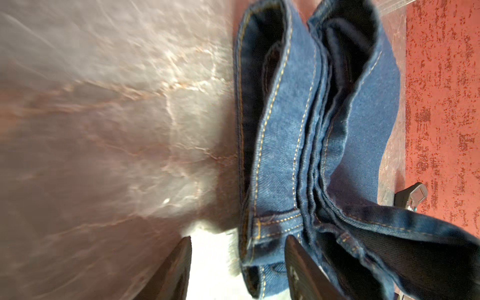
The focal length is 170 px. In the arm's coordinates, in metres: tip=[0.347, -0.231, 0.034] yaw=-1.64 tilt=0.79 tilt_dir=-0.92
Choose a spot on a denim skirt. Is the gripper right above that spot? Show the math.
Denim skirt: pixel (306, 145)
Spot straight below the gripper: (236, 246)
Offset right in the image ≈ 0.052 m
Offset up in the image ≈ 0.053 m
Image right, in the arm's axes = (cos(yaw), sin(yaw)) = (cos(-1.64), sin(-1.64)) = (-0.069, -0.998)
Image up, in the arm's axes = (-sin(yaw), cos(yaw)) = (0.998, -0.069)
Move = offset right * image right + offset up * image up = 0.052 * (-0.069, -0.998) + 0.053 * (0.998, -0.069) = (0.049, -0.056) m
Goal = tip + move = (0.347, -0.231) + (0.049, -0.056) = (0.396, -0.287) m
Distance to move = sqrt(0.049^2 + (-0.056)^2) = 0.074 m
Lined up (within 0.02 m)? 0.074 >= 0.02, so no
